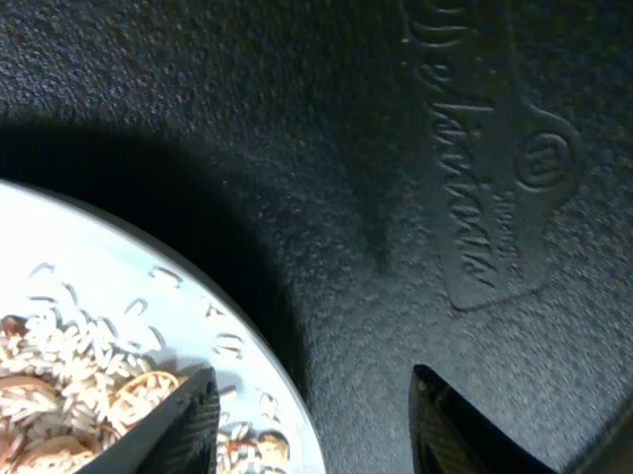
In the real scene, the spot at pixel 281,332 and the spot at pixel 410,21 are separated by 84 millimeters, point to point.
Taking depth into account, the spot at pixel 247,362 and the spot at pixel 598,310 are 98 millimeters apart.
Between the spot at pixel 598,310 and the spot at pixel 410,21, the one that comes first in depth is the spot at pixel 410,21.
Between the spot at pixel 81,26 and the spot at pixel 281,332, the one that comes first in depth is the spot at pixel 81,26.
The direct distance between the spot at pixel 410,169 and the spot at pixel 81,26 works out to 81 millimeters.
